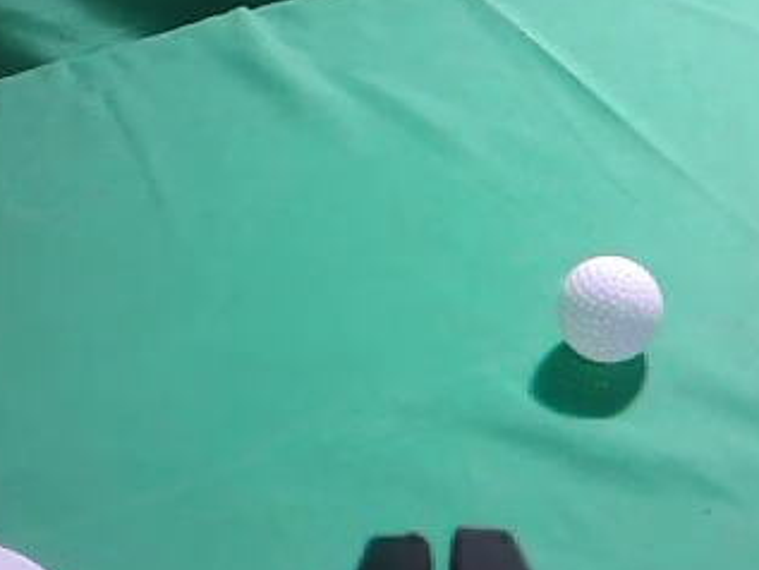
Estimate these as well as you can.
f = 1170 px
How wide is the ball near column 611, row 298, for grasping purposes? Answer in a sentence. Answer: From the image, the width of the ball near column 611, row 298 is estimated at 1.5 in.
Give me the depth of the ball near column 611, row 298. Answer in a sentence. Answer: From where the picture was taken, the ball near column 611, row 298 is about 16.9 in away.
